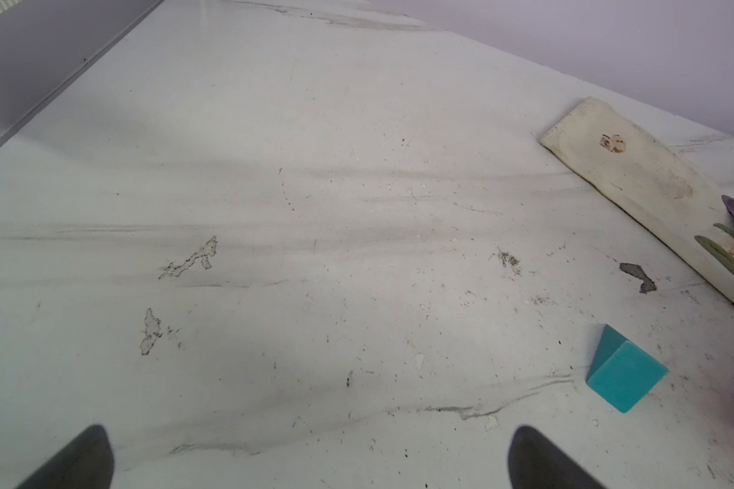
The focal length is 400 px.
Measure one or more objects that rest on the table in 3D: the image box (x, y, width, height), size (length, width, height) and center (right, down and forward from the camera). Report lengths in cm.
teal triangular block: [587, 325, 81, 88], [4.4, 3.4, 2.6], [17.9, 7.9, 31.0] cm

